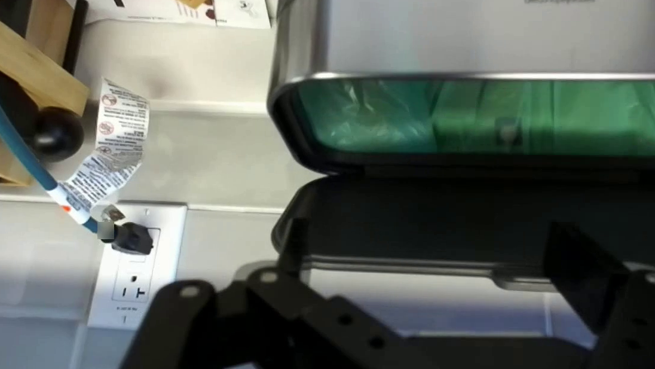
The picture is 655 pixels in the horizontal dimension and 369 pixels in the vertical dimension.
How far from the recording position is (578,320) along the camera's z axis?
0.351m

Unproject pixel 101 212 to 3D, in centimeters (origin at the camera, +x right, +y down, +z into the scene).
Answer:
(-17.6, 2.2, 35.0)

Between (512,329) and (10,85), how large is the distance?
446 mm

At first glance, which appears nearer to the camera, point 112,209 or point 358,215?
point 358,215

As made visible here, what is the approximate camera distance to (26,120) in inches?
14.60

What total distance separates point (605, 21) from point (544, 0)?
0.076ft

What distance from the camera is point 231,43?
45.9 centimetres

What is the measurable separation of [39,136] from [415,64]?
1.165ft

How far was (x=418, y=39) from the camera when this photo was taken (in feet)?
0.553

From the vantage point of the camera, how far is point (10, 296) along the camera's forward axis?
40.8 centimetres

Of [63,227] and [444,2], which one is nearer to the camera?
[444,2]

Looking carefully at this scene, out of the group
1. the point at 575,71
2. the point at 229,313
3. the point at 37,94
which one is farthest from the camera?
the point at 37,94

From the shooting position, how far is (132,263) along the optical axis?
401 mm

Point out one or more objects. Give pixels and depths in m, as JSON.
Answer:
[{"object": "wall outlet", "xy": [137, 266], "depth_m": 0.400}, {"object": "steel bin", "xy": [467, 27], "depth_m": 0.167}]

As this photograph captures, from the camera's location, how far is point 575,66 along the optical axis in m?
0.156

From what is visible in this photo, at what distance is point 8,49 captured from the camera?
0.341 meters

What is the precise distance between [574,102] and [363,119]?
12.6cm

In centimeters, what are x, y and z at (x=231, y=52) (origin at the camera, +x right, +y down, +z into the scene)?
(-9.8, -13.6, 45.6)
